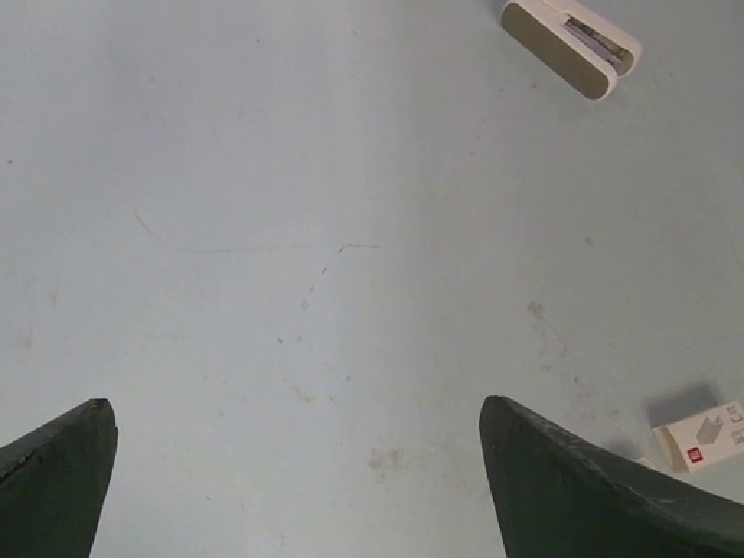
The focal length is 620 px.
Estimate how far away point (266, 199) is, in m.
0.423
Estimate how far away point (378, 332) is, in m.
0.401
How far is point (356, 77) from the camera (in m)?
0.463
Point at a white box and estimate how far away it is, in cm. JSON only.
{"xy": [713, 436], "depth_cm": 38.3}
